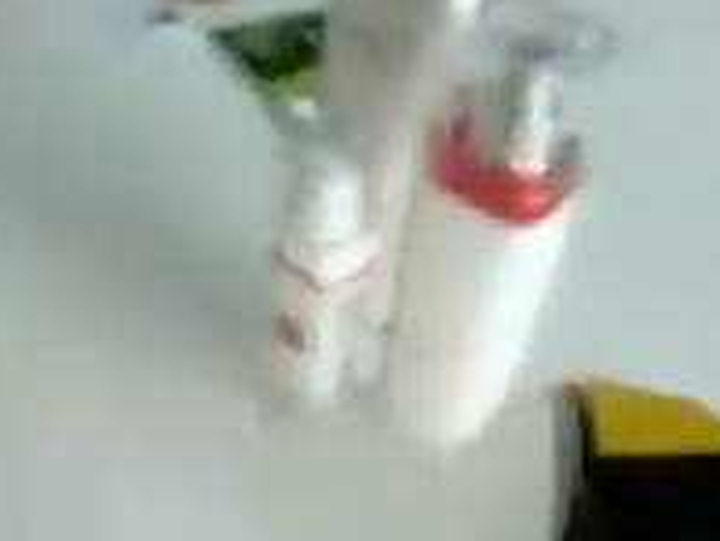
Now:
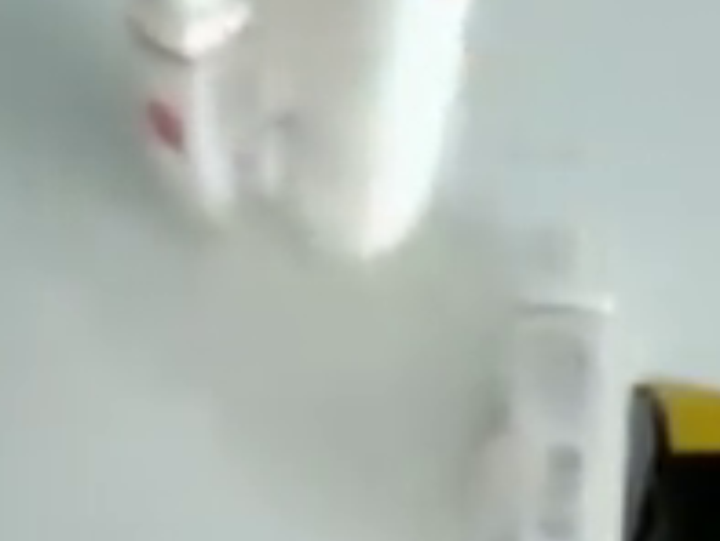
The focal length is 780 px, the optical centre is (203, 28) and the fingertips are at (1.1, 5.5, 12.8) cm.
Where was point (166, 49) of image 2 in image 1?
[302, 274]
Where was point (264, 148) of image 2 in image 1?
[367, 348]
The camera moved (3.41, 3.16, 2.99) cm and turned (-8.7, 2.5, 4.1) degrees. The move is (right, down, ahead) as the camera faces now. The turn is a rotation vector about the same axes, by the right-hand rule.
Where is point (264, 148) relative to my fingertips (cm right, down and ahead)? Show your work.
Match in image 1: (367, 348)
Lens distortion: too large to triangulate
Depth ≈ 25.1 cm
Right of the camera = (x - centre x) · depth / focal length = (264 - 203) · 25.1 / 780 = 2.0 cm
Down from the camera = (y - centre y) · depth / focal length = (148 - 28) · 25.1 / 780 = 3.9 cm
Offset = (right, down, depth) - fingertips = (2.0, 3.9, 25.1) - (1.1, 5.5, 12.8) = (0.9, -1.6, 12.3) cm
Would closing now pinch that exact spot? no
